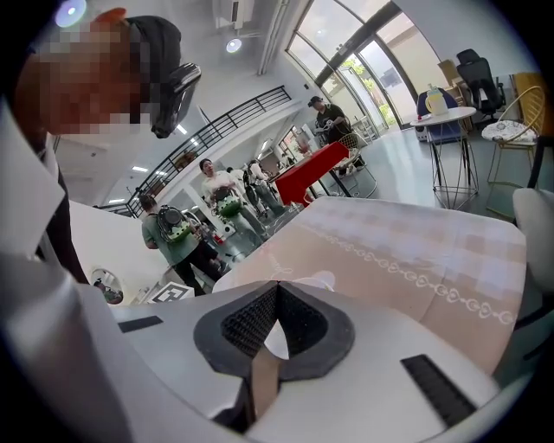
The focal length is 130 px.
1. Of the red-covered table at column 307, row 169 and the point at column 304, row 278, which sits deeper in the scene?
the red-covered table at column 307, row 169
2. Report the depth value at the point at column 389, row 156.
about 1832 mm
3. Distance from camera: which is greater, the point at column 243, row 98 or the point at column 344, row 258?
the point at column 243, row 98
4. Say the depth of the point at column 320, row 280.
about 238 mm
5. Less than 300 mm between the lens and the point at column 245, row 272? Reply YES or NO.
NO
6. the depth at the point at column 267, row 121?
about 4009 mm
